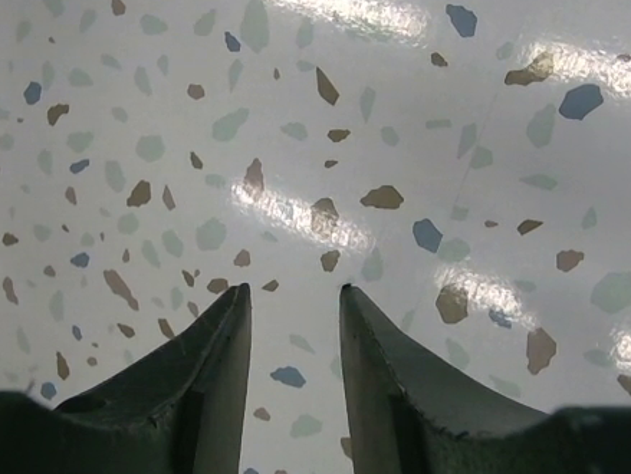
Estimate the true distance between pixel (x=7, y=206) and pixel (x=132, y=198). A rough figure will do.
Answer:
10 centimeters
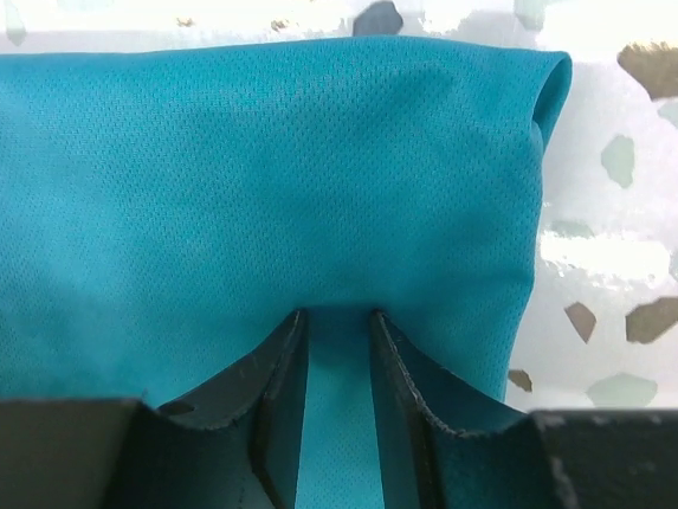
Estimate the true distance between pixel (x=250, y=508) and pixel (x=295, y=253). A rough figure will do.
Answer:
8 centimeters
